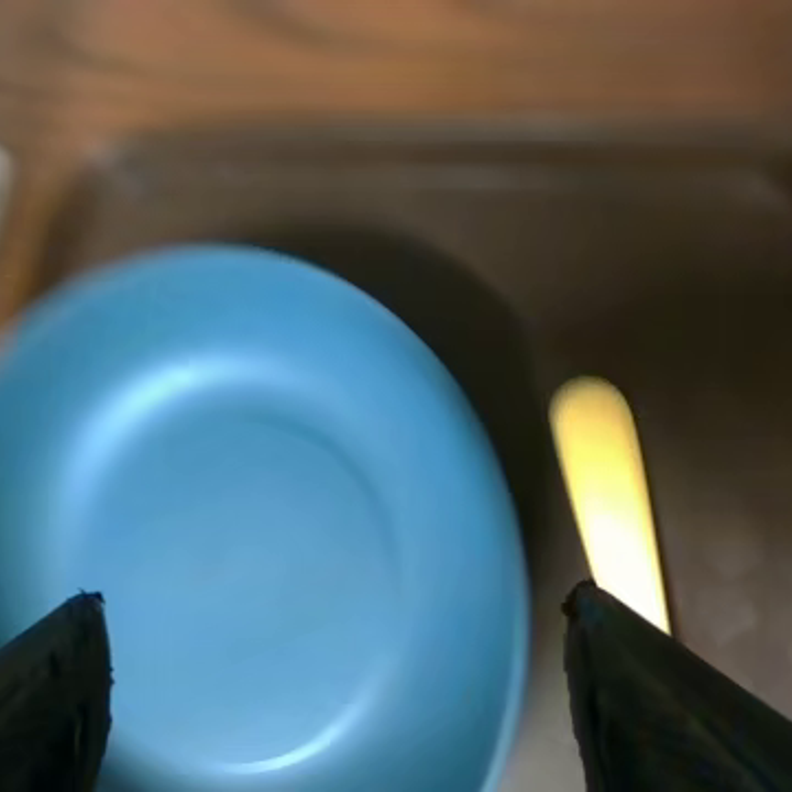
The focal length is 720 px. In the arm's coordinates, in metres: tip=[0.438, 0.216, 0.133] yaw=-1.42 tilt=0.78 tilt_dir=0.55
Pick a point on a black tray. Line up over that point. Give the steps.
Black tray: pixel (689, 265)
Where the gripper would land: (467, 627)
Gap right in the image ≈ 0.068 m
Gap up in the image ≈ 0.106 m
Image right, in the arm's axes = (cos(yaw), sin(yaw)) = (cos(-1.42), sin(-1.42)) = (0.150, -0.989)
Image up, in the arm's axes = (-sin(yaw), cos(yaw)) = (0.989, 0.150)
Move = gap right * image right + gap up * image up = 0.068 * (0.150, -0.989) + 0.106 * (0.989, 0.150) = (0.115, -0.051) m
New position = tip + move = (0.438, 0.216) + (0.115, -0.051) = (0.553, 0.165) m
Distance to move = sqrt(0.115^2 + (-0.051)^2) = 0.126 m
Lined up before the move (within 0.02 m)? 0.126 >= 0.02, so no
